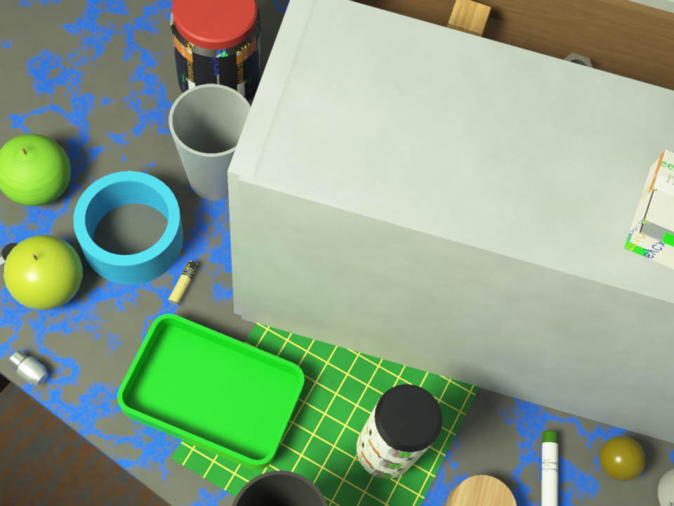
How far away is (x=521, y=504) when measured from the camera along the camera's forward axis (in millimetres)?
801

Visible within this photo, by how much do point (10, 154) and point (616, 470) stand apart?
617mm

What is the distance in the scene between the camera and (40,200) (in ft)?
2.752

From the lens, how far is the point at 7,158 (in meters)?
0.822

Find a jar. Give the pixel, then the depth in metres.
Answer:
(217, 43), 0.826 metres

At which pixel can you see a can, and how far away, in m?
(399, 431), 0.679 m

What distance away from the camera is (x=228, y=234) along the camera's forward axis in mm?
878

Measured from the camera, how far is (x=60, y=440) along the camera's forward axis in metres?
1.664

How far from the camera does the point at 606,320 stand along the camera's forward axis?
631 millimetres

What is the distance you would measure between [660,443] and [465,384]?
0.190 m

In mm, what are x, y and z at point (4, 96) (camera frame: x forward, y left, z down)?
(916, 341, -160)

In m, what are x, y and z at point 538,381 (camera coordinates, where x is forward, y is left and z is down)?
(0.781, -0.177, 0.112)

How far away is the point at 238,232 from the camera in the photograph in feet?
2.206

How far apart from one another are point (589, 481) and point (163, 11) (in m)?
0.651

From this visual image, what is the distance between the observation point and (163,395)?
0.805 m

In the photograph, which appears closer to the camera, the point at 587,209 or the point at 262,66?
the point at 587,209

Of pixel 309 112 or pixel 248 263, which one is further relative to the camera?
pixel 248 263

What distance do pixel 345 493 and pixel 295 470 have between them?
48mm

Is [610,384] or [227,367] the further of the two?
[227,367]
